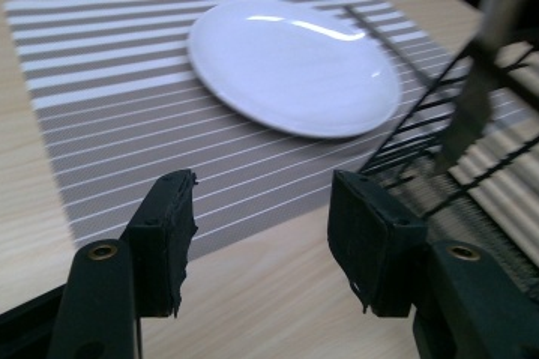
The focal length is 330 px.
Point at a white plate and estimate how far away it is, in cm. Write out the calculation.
Location: (296, 69)
Edges: (189, 34), (399, 104)
Apparent span = √((399 - 189)² + (104 - 34)²) = 221 px
True span ≈ 19.8 cm
Depth = focal length · true span / apparent span = 330 · 19.8 / 221 = 29.6 cm
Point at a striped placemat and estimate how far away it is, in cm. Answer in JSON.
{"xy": [135, 123], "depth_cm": 24.6}
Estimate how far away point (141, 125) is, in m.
0.246
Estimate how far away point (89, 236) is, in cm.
19.1
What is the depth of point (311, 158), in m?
0.256
